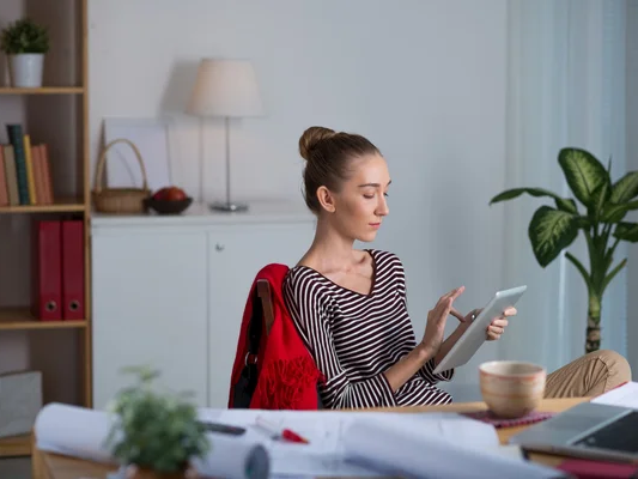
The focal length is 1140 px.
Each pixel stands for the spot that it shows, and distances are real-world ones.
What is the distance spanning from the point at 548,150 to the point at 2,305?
7.27 ft

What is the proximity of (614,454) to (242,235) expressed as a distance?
253cm

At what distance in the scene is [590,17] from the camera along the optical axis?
4497mm

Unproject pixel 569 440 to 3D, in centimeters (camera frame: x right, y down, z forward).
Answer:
(37, 29, 167)

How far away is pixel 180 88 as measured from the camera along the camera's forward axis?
4304 millimetres

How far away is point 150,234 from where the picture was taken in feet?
12.9

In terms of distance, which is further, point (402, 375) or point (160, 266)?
point (160, 266)

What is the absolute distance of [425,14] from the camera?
456 cm

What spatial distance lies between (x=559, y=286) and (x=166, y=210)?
5.56 ft

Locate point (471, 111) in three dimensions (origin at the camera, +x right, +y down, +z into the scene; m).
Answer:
(0.62, -0.52, 4.66)

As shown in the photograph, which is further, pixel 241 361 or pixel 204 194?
pixel 204 194

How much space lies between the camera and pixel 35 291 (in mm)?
4226

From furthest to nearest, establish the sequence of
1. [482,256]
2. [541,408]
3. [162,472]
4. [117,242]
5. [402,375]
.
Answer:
[482,256], [117,242], [402,375], [541,408], [162,472]

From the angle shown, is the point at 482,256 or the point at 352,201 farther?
the point at 482,256

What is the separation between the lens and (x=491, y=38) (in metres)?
4.65

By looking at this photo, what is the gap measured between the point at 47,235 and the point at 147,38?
0.86 m

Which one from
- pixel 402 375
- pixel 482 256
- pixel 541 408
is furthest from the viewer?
pixel 482 256

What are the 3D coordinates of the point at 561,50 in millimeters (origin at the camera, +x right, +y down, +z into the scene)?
(970, -752, 4548)

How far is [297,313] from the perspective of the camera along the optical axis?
8.05ft

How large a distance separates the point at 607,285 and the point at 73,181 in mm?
2079

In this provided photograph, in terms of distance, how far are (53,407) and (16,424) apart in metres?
2.42

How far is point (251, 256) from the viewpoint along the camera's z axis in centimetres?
403

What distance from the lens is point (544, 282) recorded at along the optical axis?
4.66m
